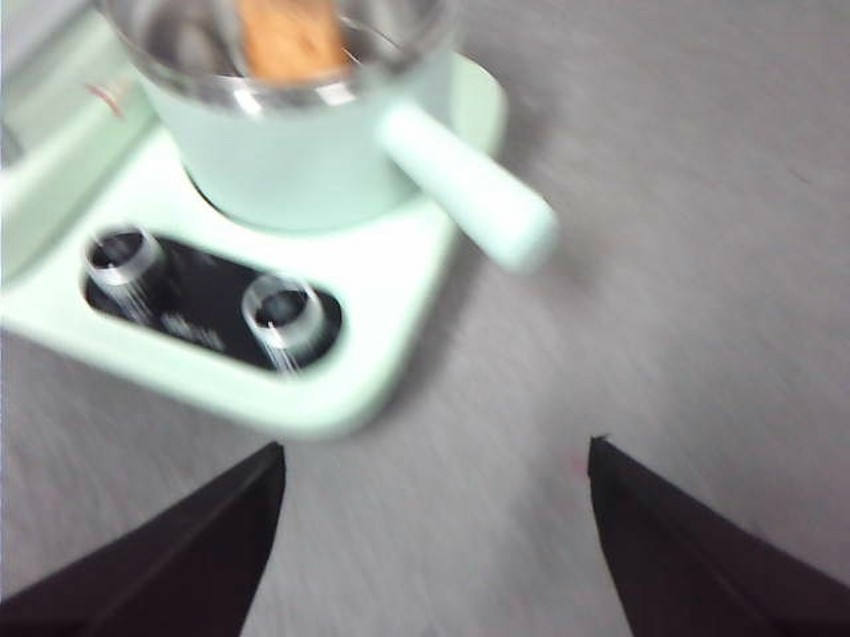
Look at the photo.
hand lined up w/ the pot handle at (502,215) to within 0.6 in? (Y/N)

N.

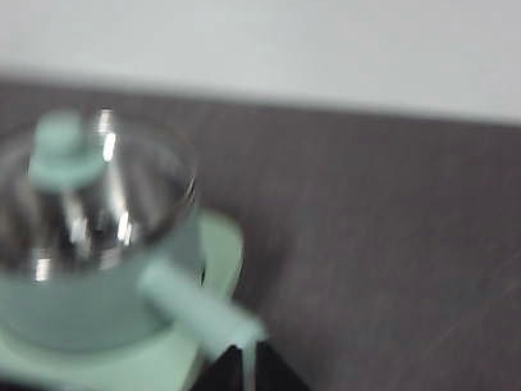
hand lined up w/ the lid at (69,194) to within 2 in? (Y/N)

N.

